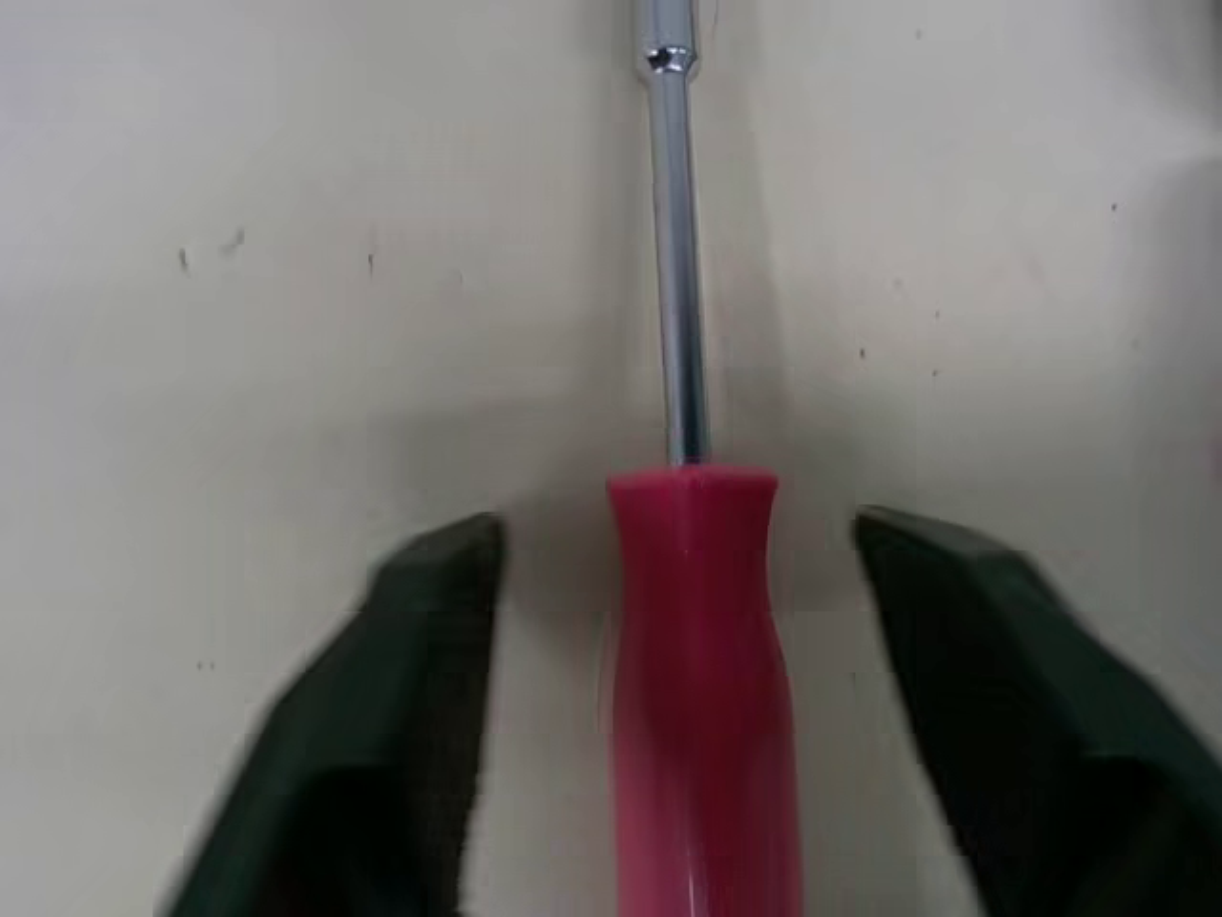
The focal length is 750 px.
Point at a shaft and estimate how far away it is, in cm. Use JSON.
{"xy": [669, 56], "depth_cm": 10.5}
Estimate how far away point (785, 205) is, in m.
0.105
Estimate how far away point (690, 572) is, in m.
0.092
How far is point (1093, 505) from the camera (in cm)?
10.8
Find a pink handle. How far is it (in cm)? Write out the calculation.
Pixel: (701, 744)
Edges: (614, 696), (788, 689)
Apparent size = √((788 - 614)² + (696 - 689)²) = 174 px
Physical size ≈ 2.2 cm
Distance from the camera = focal length × physical size / apparent size = 750 × 2.2 / 174 = 9.5 cm
